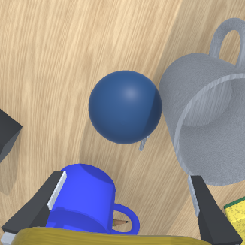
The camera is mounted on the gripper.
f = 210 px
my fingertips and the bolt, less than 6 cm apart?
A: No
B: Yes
A
